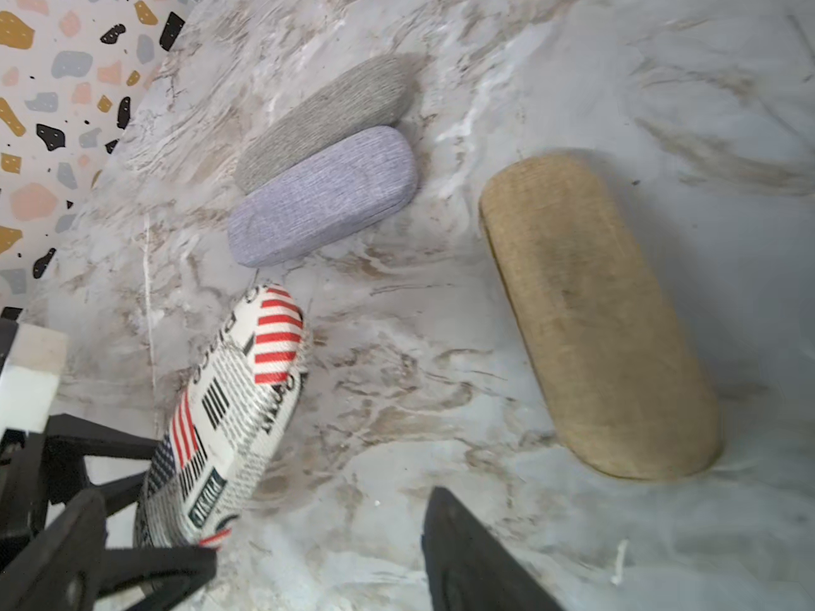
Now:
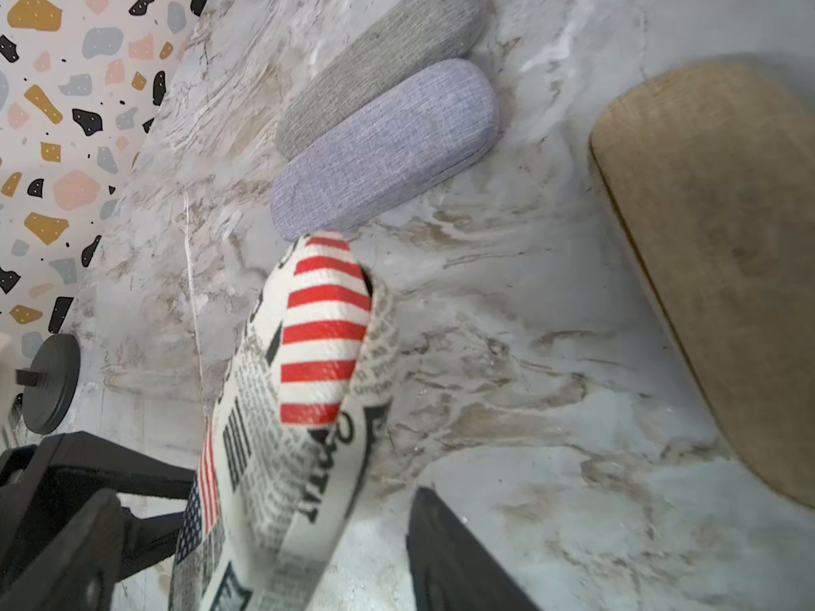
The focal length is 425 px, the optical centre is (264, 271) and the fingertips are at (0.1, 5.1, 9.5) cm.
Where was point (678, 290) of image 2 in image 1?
[530, 318]
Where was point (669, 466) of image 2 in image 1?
[524, 452]
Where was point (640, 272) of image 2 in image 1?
[508, 305]
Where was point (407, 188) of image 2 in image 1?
[344, 227]
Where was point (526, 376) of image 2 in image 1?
[429, 384]
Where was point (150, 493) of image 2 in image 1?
[123, 455]
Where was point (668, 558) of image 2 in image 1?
[520, 521]
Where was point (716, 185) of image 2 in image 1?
[555, 244]
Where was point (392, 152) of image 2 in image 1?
[333, 196]
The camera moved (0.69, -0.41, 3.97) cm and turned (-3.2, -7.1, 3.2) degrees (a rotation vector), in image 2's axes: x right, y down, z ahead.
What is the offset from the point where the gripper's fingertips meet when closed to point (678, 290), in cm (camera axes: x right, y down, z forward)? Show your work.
Same point in image 1: (530, 318)
Lens distortion: small
Corrected for the turn = (530, 318) rotated by (3.2, 7.1, -3.2) degrees = (610, 280)
Shift in x = 610 - 678 = -68 px
Pixels from centre = 610 - 264 = 346 px
Depth = (focal length · move right - pixels from centre · move ahead) / shift = (425 · 0.69 - 346 · 3.97) / (-68) = (293.25 - 1373.62) / (-68) = -1080.37 / (-68) = 15.9 cm
Right of the camera = (x - centre x) · depth / focal length = (678 - 264) · 15.9 / 425 = 15.5 cm
Down from the camera = (y - centre y) · depth / focal length = (290 - 271) · 15.9 / 425 = 0.7 cm
Offset = (right, down, depth) - fingertips = (15.5, 0.7, 15.9) - (0.1, 5.1, 9.5) = (15.4, -4.4, 6.4) cm
If I closed now, would that point be between the fingertips? no
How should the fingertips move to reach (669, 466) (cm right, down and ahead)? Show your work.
Same point in image 1: (524, 452)
Lens distortion: small
Corrected for the turn = (524, 452) rotated by (3.2, 7.1, -3.2) degrees = (606, 422)
Shift in x = 606 - 669 = -63 px
Pixels from centre = 606 - 264 = 342 px
Depth = (focal length · move right - pixels from centre · move ahead) / shift = (425 · 0.69 - 342 · 3.97) / (-63) = (293.25 - 1357.74) / (-63) = -1064.49 / (-63) = 16.9 cm
Right of the camera ≈ 16.2 cm
Down from the camera ≈ 7.3 cm
Offset = (right, down, depth) - fingertips = (16.2, 7.3, 16.9) - (0.1, 5.1, 9.5) = (16.1, 2.2, 7.4) cm
If I closed now, would that point be between the fingertips? no
